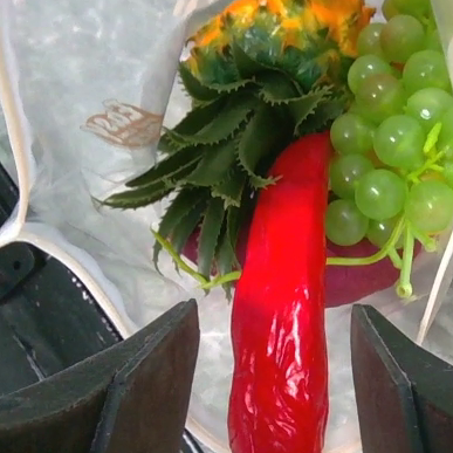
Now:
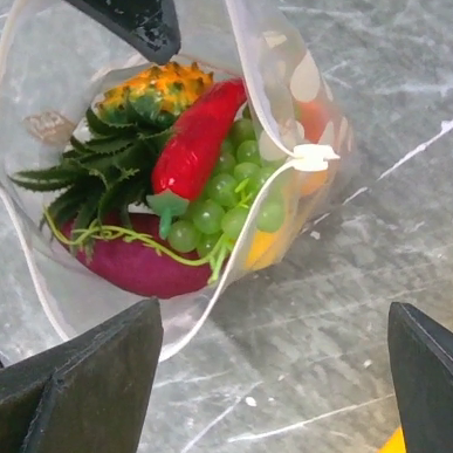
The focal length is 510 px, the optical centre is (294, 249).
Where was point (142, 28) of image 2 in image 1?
moved
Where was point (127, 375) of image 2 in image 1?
on the gripper
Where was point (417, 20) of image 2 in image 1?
out of view
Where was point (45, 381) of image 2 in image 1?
on the gripper
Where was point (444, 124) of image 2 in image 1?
out of view
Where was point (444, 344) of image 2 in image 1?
on the gripper
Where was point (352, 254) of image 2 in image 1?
out of view
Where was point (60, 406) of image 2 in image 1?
on the gripper
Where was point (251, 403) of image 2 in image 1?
hidden
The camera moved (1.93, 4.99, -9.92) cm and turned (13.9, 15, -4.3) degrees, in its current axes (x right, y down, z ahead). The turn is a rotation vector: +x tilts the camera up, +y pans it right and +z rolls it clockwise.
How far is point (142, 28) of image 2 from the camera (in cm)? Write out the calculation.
In image 1: it moved, so can't triangulate
Estimated depth ~ 19.3 cm
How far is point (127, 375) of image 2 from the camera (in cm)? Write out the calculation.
In image 1: it moves with the camera, so can't triangulate
Estimated depth ~ 11.8 cm
